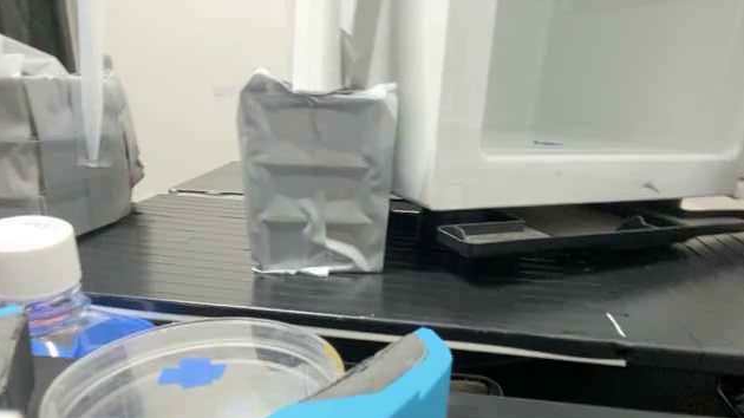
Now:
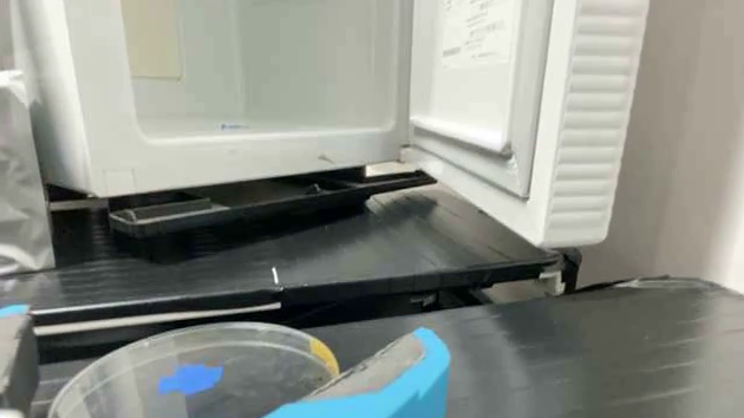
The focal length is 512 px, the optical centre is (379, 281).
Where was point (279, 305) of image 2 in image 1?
[623, 362]
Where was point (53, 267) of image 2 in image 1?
[380, 271]
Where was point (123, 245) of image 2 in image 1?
[434, 256]
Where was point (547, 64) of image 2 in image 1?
out of view
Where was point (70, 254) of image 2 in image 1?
[389, 259]
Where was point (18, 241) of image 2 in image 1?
[357, 243]
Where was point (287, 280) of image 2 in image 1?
[632, 334]
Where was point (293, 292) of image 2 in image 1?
[644, 351]
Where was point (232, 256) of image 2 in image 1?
[551, 289]
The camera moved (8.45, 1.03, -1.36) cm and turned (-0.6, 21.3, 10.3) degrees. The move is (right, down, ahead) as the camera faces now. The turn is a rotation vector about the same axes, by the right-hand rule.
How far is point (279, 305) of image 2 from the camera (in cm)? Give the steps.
In image 1: (623, 362)
Lens distortion: small
With the camera's turn undone = (623, 362) rotated by (0.6, -21.3, -10.3) degrees = (426, 324)
Shift in x = 426 - 279 = 147 px
Pixels from centre = 426 - 379 = 47 px
Depth = (focal length * move right - pixels from centre * move ahead) / shift = (512 * 8.45 - 47 * (-1.36)) / 147 = (4326.4 - (-63.92)) / 147 = 4390.32 / 147 = 29.9 cm
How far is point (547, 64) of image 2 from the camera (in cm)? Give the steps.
In image 1: out of view, so can't triangulate
Depth by eye ~ 23.9 cm
